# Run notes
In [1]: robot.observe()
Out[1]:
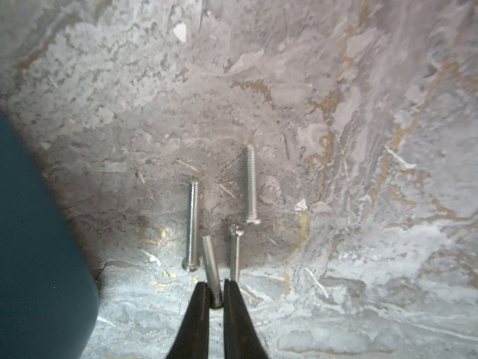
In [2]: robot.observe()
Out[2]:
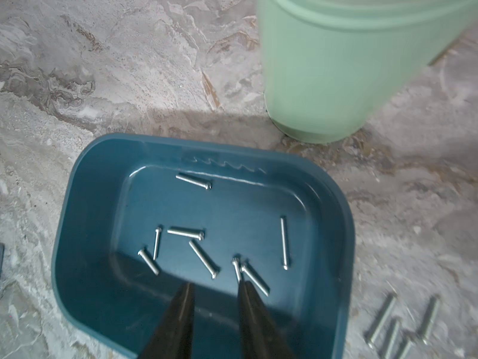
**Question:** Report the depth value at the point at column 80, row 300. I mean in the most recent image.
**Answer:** It's about 0.179 m away.

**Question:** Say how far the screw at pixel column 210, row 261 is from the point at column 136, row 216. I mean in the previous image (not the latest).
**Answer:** The distance is about 0.042 m.

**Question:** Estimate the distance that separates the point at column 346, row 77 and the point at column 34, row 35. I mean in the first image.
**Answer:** ~0.126 m

